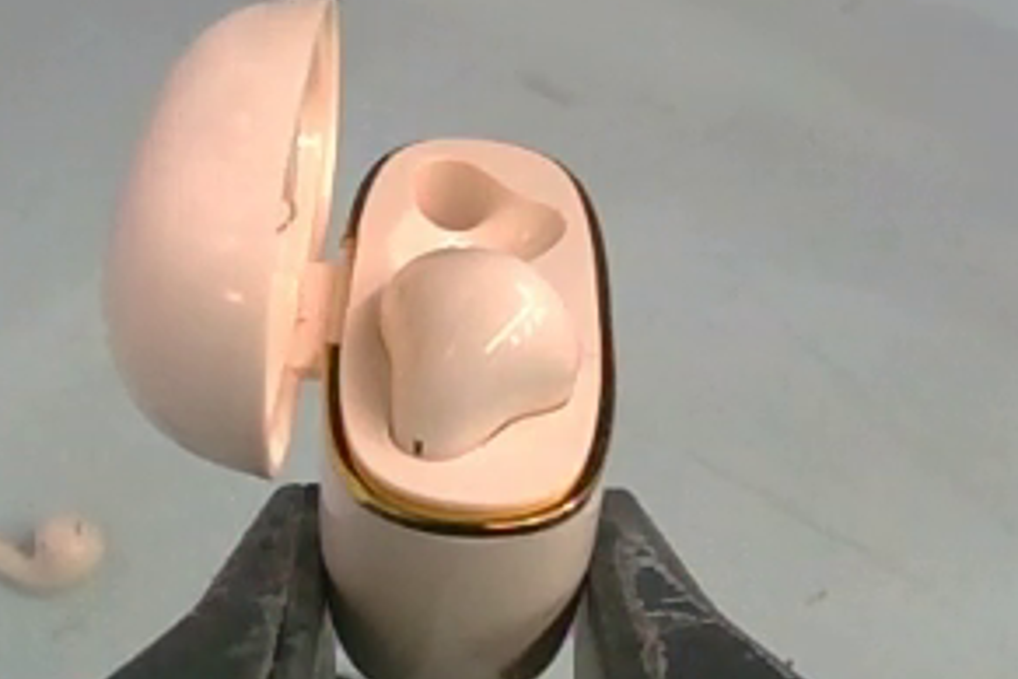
To fit around the beige earbud at (x=481, y=337), the fingers should spread 1.4 cm.
In this image, the depth of the beige earbud at (x=481, y=337) is roughly 10.9 cm.
